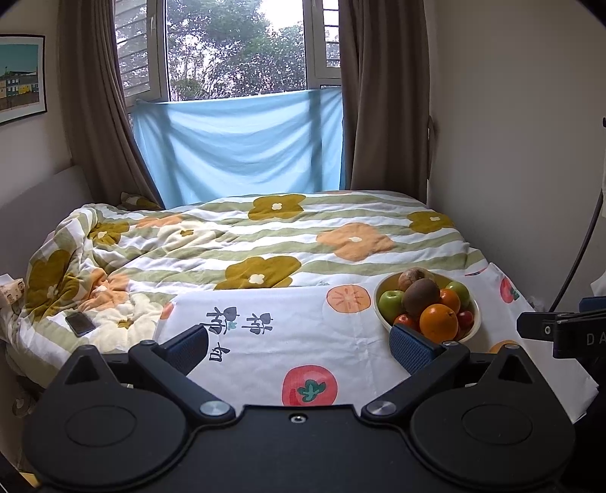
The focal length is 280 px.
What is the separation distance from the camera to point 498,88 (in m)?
0.78

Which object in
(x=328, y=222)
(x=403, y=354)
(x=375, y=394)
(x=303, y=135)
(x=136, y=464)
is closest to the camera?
(x=136, y=464)

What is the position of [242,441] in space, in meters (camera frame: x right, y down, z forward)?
(-0.012, 0.039, 0.052)

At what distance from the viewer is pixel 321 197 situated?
4.617 feet

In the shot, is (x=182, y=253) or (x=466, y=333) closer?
(x=466, y=333)

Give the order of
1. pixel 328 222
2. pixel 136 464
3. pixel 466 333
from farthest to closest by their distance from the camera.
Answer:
pixel 328 222 > pixel 466 333 > pixel 136 464

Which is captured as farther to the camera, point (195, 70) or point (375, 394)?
point (195, 70)

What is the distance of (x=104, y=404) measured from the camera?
5.3 centimetres

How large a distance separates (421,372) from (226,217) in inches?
51.84

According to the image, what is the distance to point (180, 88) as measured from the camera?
1.38m

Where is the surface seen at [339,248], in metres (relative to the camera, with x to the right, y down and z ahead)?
(0.149, -0.052, 1.025)

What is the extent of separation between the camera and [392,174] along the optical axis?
1605 mm

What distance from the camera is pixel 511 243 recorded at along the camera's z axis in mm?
914

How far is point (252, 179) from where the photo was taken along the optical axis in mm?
1716

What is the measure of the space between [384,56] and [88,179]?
1920mm

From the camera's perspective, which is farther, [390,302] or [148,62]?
[148,62]

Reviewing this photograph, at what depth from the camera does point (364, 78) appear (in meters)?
1.25

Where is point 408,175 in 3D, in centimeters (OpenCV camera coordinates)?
(68.2, -54.2, 159.2)

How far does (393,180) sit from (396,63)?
2.392ft

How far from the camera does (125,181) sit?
1.54 m

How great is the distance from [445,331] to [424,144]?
1432 millimetres

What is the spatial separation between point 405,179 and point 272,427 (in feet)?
5.85

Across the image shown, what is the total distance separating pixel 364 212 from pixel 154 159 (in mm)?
1340
